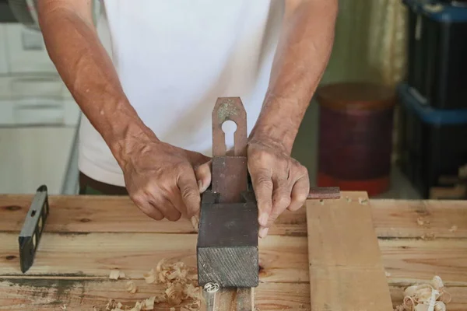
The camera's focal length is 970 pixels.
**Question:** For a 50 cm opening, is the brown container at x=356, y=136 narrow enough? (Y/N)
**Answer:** Y

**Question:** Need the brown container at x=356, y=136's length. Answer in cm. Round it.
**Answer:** It's about 38 cm long.

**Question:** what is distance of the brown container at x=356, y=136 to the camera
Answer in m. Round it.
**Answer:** 3.40 m.

